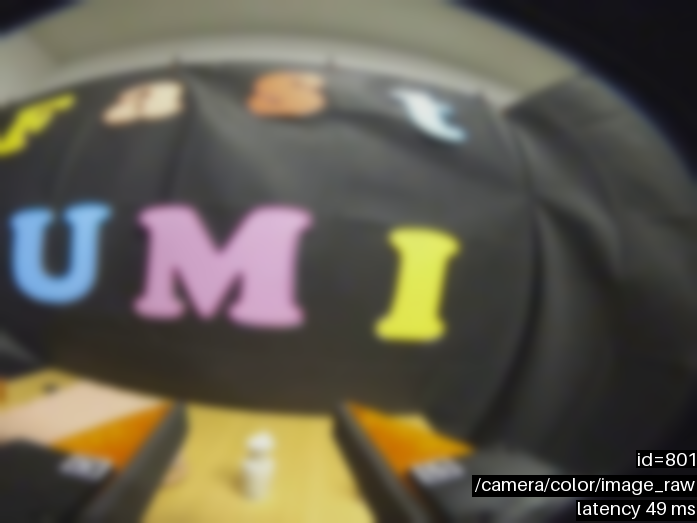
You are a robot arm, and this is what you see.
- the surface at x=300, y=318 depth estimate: 58.1 cm.
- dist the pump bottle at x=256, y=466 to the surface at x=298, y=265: 41.1 cm.
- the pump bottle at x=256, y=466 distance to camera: 27.1 cm.
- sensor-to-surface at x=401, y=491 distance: 6.5 cm.
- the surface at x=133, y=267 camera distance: 50.9 cm.
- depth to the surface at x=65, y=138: 47.3 cm.
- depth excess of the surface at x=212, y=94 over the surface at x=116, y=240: 9.9 cm.
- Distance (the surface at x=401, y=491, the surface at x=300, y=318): 53.1 cm.
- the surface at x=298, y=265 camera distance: 58.6 cm.
